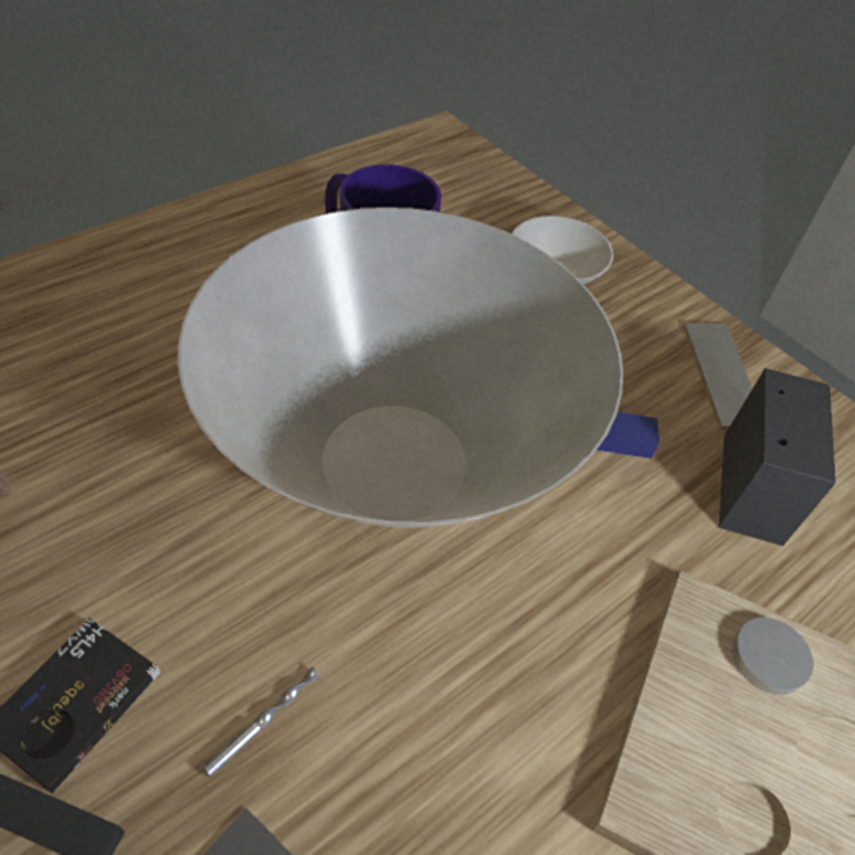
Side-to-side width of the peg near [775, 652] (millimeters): 41
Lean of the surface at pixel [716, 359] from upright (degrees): 90
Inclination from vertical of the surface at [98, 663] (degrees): 90
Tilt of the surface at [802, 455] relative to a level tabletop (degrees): 0
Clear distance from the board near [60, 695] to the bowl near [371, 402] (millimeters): 114
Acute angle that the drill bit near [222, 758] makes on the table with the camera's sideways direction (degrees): 47
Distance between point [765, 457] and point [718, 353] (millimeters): 170
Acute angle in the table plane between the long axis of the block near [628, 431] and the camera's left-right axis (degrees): 8
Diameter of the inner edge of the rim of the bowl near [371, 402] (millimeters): 238
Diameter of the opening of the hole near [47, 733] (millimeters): 24
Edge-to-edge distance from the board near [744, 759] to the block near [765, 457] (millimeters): 53
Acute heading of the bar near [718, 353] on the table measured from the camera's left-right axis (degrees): 88
